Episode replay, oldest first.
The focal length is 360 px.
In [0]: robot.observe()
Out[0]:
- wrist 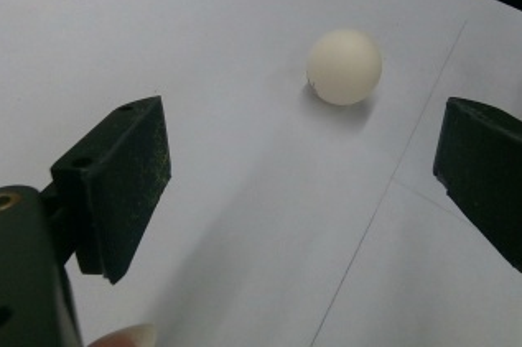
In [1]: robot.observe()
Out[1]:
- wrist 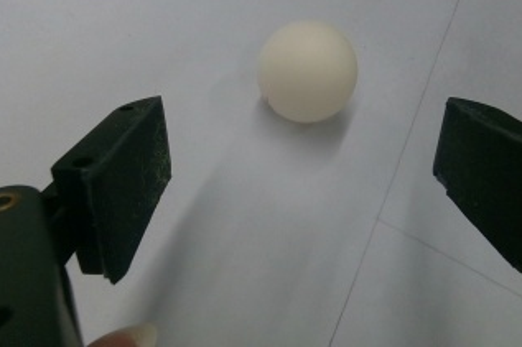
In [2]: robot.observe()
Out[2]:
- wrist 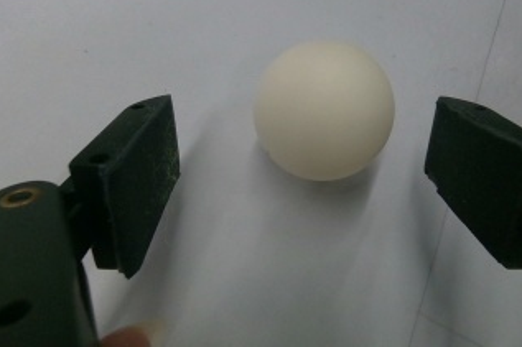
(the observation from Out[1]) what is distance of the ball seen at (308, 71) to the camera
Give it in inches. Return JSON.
{"result_in": 4.9}
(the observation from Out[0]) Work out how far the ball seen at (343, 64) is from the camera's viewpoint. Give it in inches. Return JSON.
{"result_in": 6.9}
